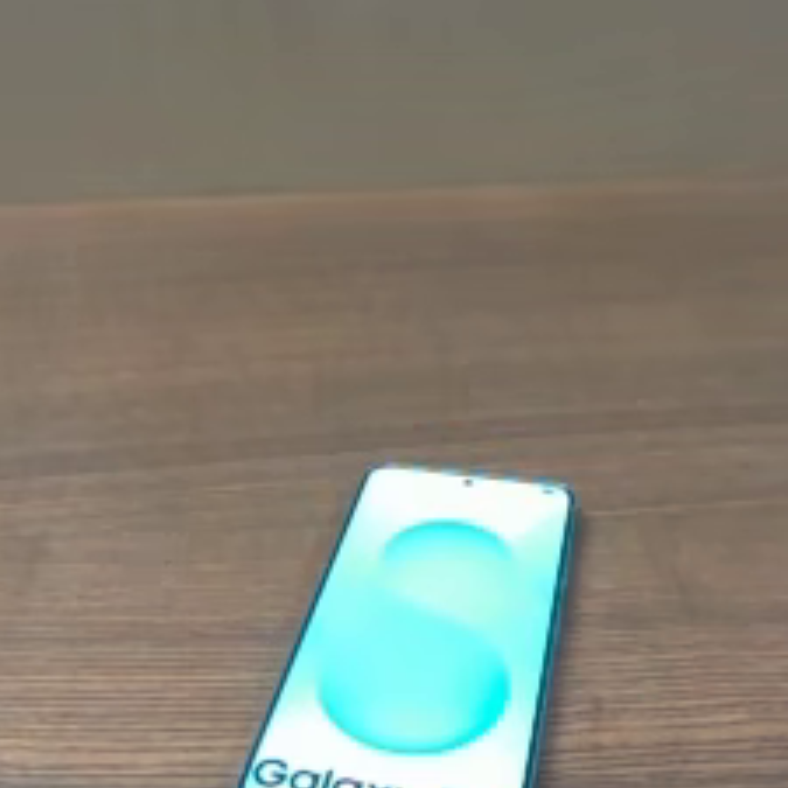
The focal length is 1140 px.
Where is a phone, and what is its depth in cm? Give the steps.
Position in the image: (397, 744)
Edge pixels: (295, 648), (548, 685)
Apparent size = √((548 − 295)² + (685 − 648)²) = 256 px
Actual size ≈ 7.0 cm
Distance = focal length × actual size ÷ apparent size = 1140 × 7.0 ÷ 256 = 31.2 cm
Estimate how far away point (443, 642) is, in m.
0.318
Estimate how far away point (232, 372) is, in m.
0.455
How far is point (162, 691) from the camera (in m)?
0.312
